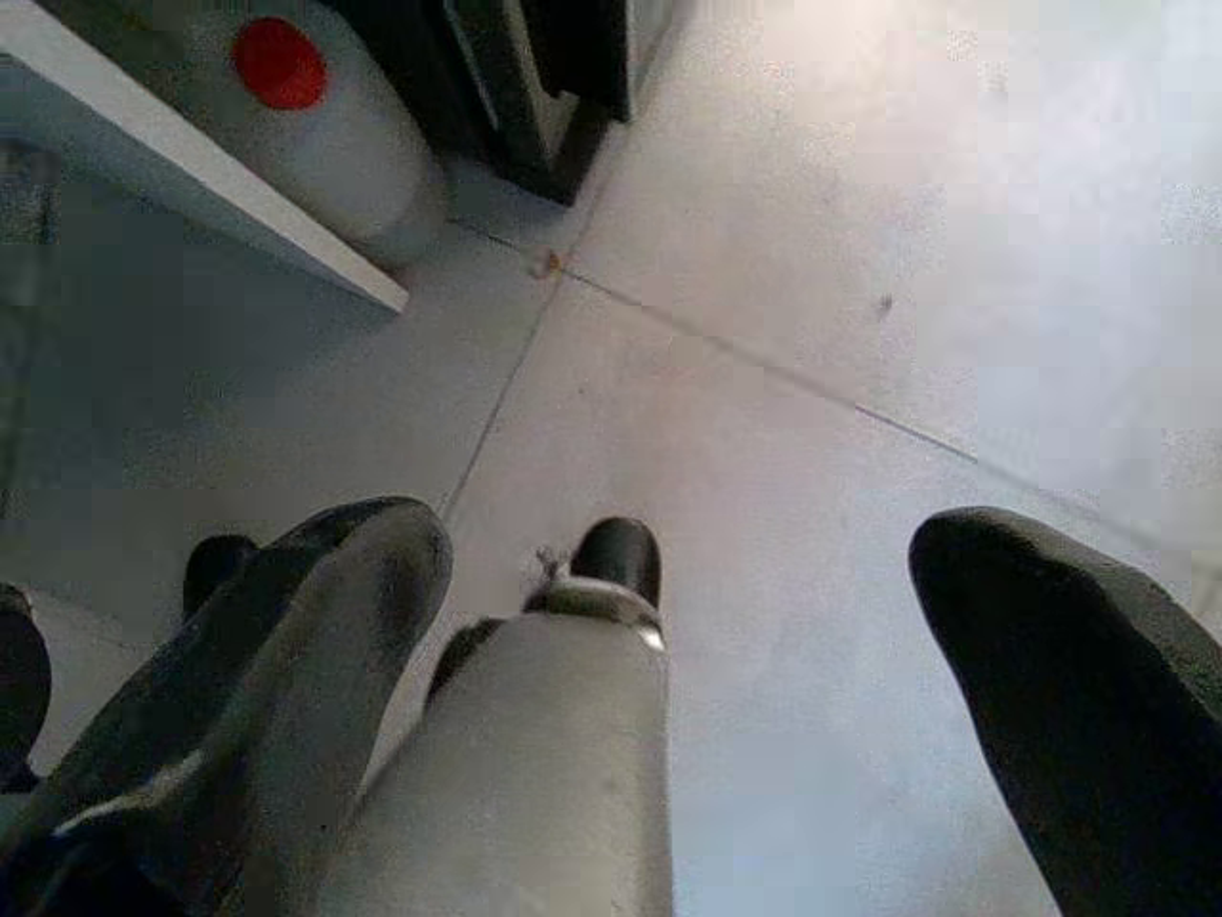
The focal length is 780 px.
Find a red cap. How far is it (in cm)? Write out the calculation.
Pixel: (279, 63)
Edges: (245, 83), (315, 48)
Apparent size = √((315 − 245)² + (83 − 48)²) = 78 px
Actual size ≈ 3.9 cm
Distance from the camera = focal length × actual size / apparent size = 780 × 3.9 / 78 = 39.0 cm
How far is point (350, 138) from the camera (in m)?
0.46
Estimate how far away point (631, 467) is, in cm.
62.2
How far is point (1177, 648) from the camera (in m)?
0.06
